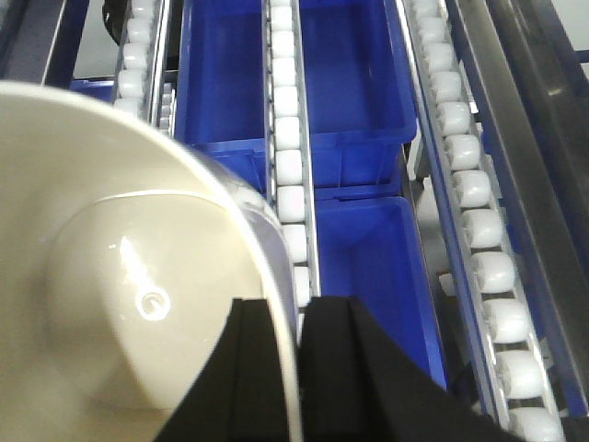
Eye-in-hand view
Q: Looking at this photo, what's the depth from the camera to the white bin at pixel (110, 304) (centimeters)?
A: ~18.6 centimetres
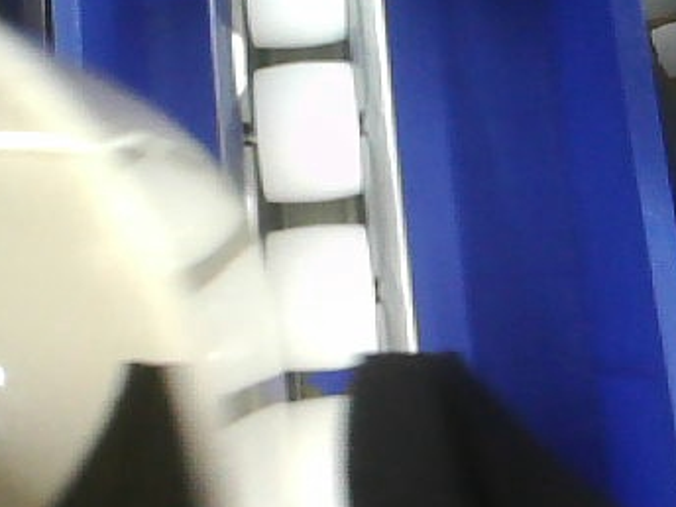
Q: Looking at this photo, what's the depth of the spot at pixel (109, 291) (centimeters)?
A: ~17.9 centimetres
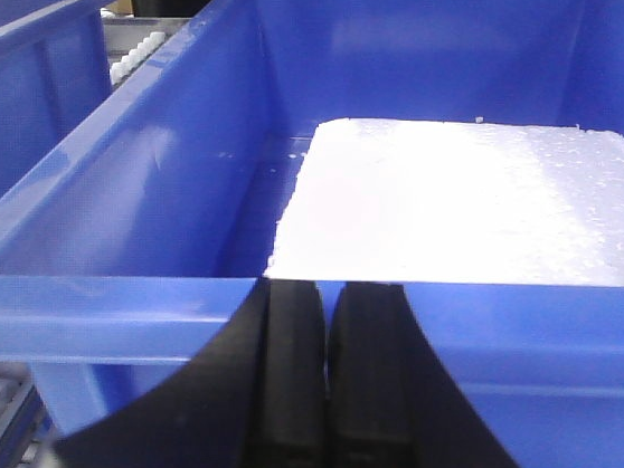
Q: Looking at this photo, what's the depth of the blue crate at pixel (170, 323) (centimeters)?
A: ~13.6 centimetres
